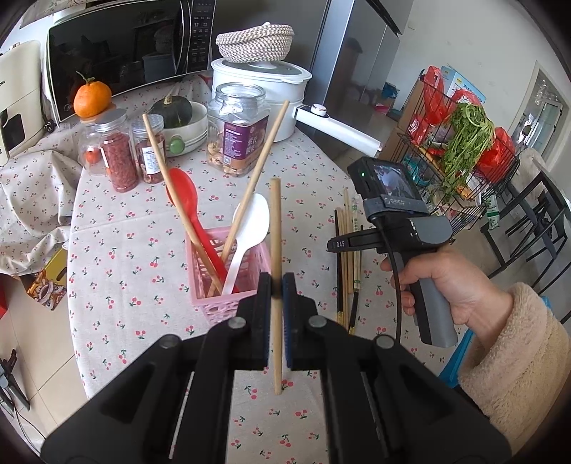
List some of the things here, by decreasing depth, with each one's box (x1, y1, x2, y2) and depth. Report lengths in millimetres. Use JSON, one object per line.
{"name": "white bowl", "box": [163, 102, 208, 157], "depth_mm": 384}
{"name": "green pumpkin", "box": [150, 96, 193, 129], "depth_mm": 366}
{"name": "white electric pot", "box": [212, 58, 380, 156], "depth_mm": 361}
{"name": "clear plastic jar", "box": [131, 114, 166, 184], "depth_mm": 342}
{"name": "woven basket", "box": [216, 23, 294, 63], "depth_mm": 328}
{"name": "clear plastic jar", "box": [207, 83, 271, 176], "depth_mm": 322}
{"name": "clear plastic jar", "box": [95, 109, 139, 192], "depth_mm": 245}
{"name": "white plastic spoon", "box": [221, 193, 270, 296], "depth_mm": 204}
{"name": "pink plastic basket", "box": [186, 227, 270, 326], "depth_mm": 193}
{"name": "red plastic spoon", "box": [169, 168, 228, 283], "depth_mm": 184}

